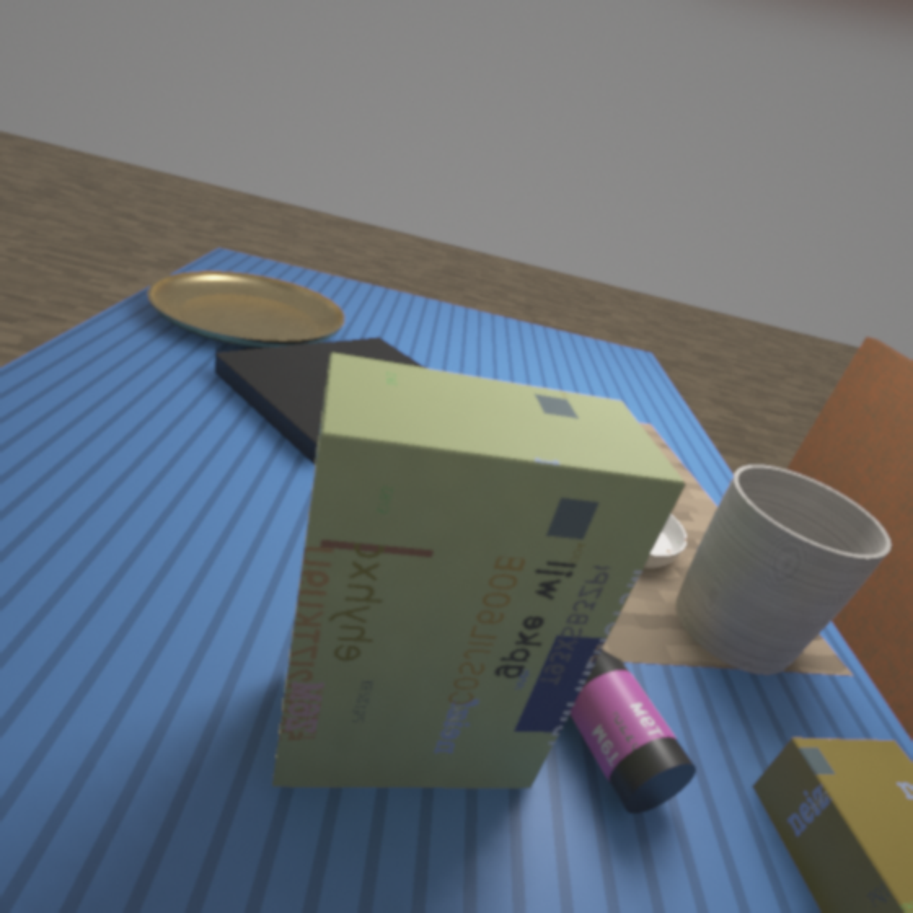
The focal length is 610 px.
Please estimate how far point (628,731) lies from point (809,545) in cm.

Approx. 16.3 centimetres.

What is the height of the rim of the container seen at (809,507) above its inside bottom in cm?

Approx. 11.3 centimetres.

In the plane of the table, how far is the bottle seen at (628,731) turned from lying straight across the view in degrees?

Approx. 69°.

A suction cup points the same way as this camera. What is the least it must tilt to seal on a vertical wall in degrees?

Approx. 30°.

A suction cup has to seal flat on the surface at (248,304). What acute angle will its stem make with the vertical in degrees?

Approx. 0°.

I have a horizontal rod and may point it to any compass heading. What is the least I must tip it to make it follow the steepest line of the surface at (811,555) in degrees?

Approx. 90°.

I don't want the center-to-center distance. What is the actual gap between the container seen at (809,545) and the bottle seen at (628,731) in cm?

Approx. 10.0 centimetres.

